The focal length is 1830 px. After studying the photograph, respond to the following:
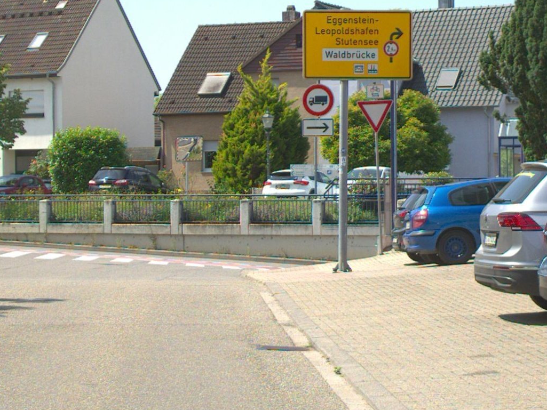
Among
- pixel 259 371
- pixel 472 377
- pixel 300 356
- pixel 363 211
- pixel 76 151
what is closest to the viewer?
pixel 472 377

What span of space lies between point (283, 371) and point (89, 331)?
4.10 metres

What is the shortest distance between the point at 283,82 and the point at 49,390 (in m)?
66.3

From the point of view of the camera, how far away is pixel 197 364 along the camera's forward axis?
15.1m

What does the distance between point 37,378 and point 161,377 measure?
97 cm

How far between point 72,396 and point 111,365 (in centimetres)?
218

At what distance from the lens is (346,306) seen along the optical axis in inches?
858

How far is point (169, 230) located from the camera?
207 ft

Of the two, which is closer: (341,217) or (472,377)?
(472,377)

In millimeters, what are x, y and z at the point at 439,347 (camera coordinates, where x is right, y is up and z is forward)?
(1482, -1263, 16332)

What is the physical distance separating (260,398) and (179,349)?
3.68 meters

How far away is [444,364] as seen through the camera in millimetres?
14621

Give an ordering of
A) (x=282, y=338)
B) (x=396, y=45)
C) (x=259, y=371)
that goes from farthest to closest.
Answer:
(x=396, y=45) → (x=282, y=338) → (x=259, y=371)

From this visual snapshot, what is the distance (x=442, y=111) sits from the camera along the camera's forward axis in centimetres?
7614

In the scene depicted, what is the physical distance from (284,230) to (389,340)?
44.1m

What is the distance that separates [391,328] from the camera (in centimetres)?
1849

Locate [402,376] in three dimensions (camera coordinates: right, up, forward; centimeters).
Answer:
(99, -131, 1403)

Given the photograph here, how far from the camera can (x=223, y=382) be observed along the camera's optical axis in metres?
13.8

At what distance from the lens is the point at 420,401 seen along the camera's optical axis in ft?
40.6

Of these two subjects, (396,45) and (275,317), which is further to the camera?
(396,45)

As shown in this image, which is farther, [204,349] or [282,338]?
[282,338]

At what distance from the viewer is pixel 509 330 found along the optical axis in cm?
1766

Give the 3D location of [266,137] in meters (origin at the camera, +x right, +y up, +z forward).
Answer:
(-0.30, 2.86, 77.89)
